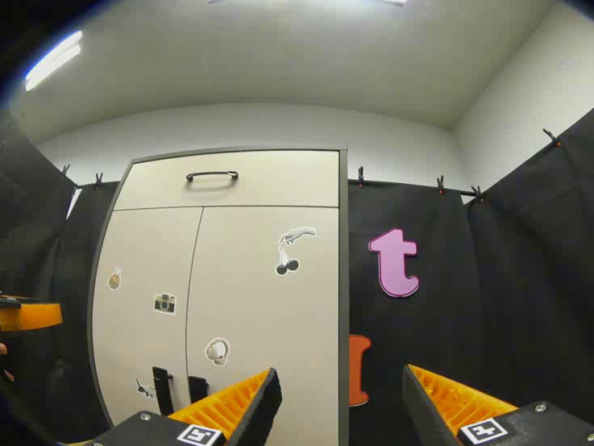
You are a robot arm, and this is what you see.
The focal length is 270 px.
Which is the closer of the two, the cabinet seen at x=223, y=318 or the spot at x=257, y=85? The cabinet seen at x=223, y=318.
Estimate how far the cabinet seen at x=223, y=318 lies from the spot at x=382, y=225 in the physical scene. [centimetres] About 88.8 centimetres.
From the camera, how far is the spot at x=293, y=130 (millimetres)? About 1993 millimetres.
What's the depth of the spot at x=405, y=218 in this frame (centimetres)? About 111.8 centimetres.
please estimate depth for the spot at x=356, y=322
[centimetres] About 88.3 centimetres.
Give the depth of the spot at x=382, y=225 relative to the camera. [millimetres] About 1105 millimetres.
